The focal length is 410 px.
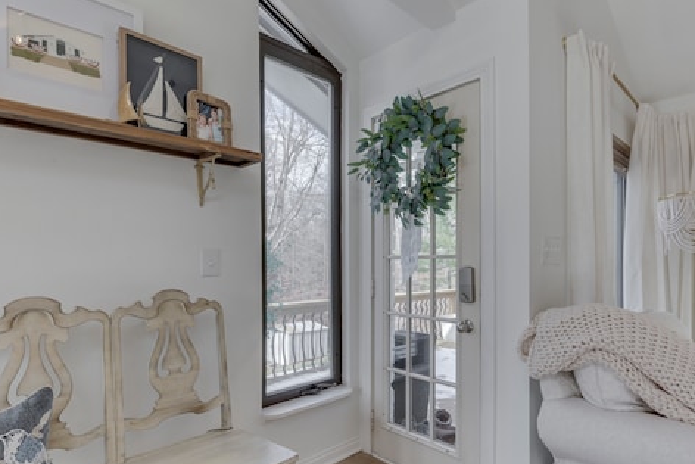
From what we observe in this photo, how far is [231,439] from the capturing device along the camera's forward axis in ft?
5.10

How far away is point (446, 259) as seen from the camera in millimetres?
2048

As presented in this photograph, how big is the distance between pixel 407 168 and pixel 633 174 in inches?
67.5

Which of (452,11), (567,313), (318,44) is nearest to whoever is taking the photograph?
(567,313)

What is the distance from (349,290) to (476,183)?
38.6 inches

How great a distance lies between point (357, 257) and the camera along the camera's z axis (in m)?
2.48

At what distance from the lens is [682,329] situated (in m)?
1.88

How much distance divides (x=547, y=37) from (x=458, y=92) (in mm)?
444

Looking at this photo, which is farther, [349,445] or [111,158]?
[349,445]

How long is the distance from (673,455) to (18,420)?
180 centimetres

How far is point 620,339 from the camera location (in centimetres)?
127

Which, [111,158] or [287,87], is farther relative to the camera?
[287,87]

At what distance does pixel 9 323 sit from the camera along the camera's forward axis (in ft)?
4.32

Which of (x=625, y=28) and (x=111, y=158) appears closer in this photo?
(x=111, y=158)

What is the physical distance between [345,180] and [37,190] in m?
1.42

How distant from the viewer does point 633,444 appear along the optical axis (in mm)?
1115

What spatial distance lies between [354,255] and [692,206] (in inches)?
78.0

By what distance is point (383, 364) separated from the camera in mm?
2321

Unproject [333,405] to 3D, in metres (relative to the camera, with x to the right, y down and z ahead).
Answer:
(-0.07, 1.00, 2.31)

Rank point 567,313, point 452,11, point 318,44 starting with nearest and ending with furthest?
point 567,313 → point 452,11 → point 318,44

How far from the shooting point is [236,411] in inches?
74.3

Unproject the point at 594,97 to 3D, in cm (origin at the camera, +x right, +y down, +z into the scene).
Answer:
(120, -65, 193)

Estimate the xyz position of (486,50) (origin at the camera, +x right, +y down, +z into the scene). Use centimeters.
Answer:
(65, -82, 189)
